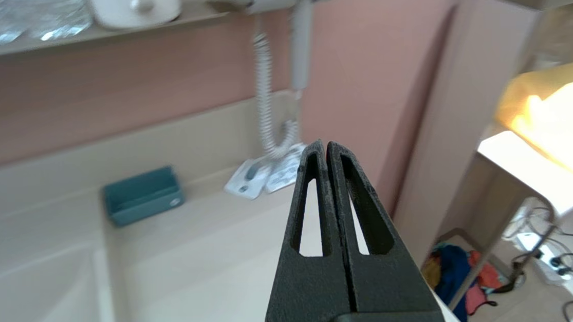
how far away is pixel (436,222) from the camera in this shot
966 mm.
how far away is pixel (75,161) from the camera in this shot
516 mm.
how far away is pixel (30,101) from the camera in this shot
459 mm.
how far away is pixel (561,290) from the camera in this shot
1220 mm.
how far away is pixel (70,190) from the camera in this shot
536 mm.
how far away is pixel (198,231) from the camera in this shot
545 mm.
